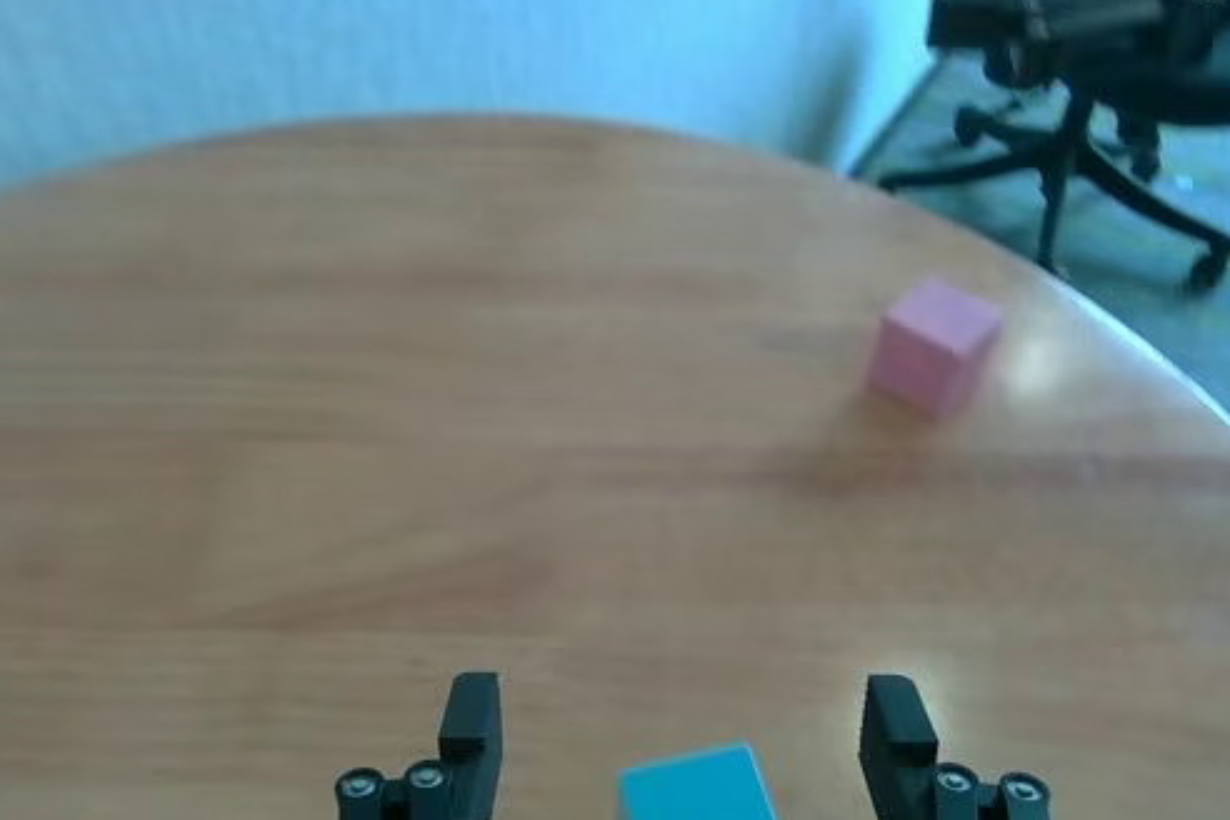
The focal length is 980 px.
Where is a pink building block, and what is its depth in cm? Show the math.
Position in the image: (941, 328)
Endpoints: (905, 398), (959, 290)
Span in pixels = sqrt((959 - 905)^2 + (398 - 290)^2) = 121 px
Real span ≈ 4.1 cm
Depth = focal length * real span / span in pixels = 980 * 4.1 / 121 = 33.2 cm
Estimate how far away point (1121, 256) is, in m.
1.715
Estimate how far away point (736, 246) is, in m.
0.408
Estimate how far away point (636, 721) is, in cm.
25.4
